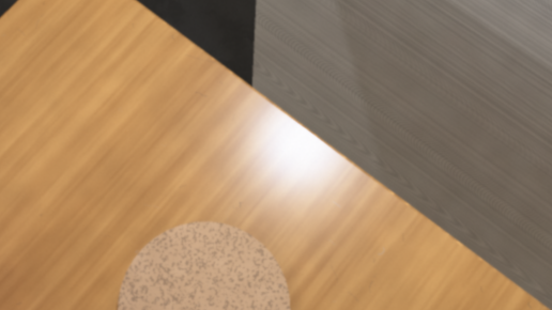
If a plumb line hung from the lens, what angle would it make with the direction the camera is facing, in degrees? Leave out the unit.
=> 19
